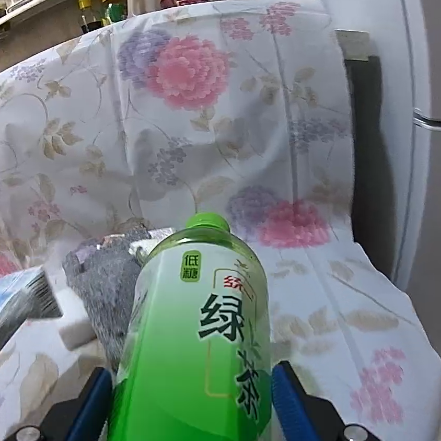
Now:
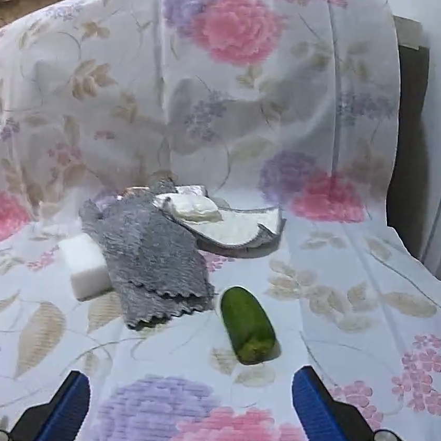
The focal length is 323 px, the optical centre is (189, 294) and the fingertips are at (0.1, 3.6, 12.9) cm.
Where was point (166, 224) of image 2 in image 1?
[138, 273]
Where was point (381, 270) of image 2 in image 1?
[342, 291]
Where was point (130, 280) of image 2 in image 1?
[110, 329]
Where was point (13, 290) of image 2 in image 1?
[11, 344]
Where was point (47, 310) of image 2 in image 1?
[42, 361]
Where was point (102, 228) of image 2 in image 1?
[82, 282]
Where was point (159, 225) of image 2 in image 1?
[133, 275]
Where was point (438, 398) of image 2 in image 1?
[397, 408]
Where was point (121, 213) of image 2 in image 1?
[99, 266]
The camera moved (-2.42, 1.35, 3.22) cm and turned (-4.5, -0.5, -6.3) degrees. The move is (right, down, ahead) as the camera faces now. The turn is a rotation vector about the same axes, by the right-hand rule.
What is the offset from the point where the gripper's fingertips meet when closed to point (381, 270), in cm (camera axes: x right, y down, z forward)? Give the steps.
Same point in image 1: (342, 291)
Lens distortion: too large to triangulate
Estimated depth ≈ 26.9 cm
Right of the camera ≈ 18.4 cm
Down from the camera ≈ -2.3 cm
From the fingertips = (right, down, depth) - fingertips = (18.4, -2.3, 26.9) - (0.1, 3.6, 12.9) = (18.3, -5.9, 14.0) cm
Would closing now pinch that exact spot? no
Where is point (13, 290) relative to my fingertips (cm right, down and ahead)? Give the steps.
Same point in image 1: (11, 344)
Lens distortion: too large to triangulate
Estimated depth ≈ 31.1 cm
Right of the camera ≈ -18.9 cm
Down from the camera ≈ -0.4 cm
From the fingertips = (right, down, depth) - fingertips = (-18.9, -0.4, 31.1) - (0.1, 3.6, 12.9) = (-19.0, -4.0, 18.2) cm
Would closing now pinch that exact spot? no
